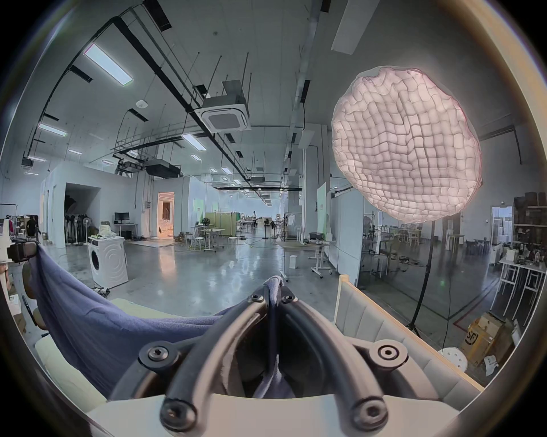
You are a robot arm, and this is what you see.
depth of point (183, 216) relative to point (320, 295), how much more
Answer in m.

about 3.6 meters

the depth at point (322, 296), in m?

about 2.5 meters

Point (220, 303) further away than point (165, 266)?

no

